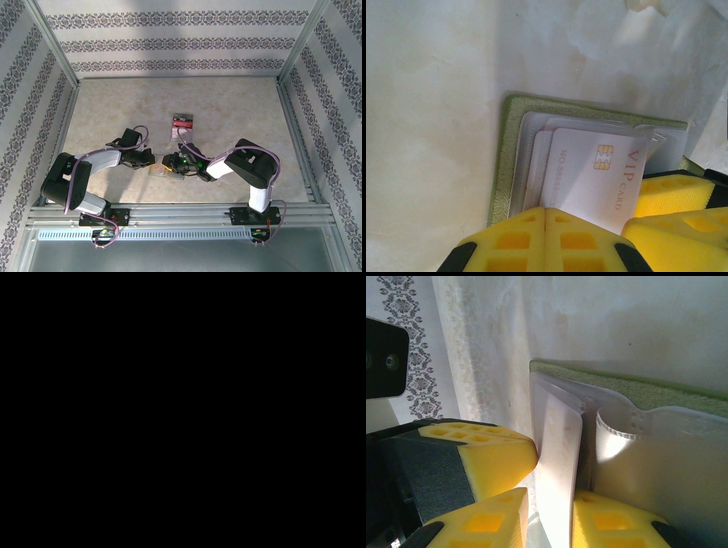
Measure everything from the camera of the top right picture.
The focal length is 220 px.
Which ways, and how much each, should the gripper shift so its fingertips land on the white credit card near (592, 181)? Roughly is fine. 0.02m to the right / 0.01m up / 0.01m forward.
